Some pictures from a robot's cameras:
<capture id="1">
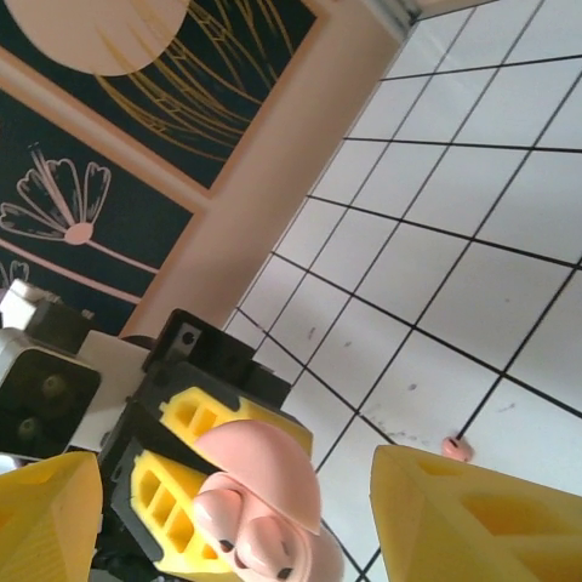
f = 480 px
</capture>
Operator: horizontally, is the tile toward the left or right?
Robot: right
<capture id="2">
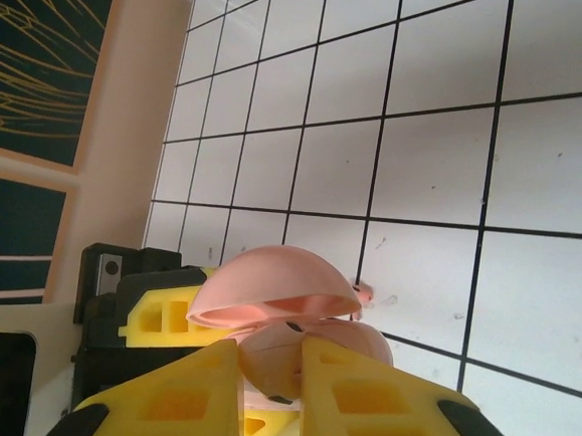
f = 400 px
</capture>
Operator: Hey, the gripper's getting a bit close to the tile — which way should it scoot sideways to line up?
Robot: right
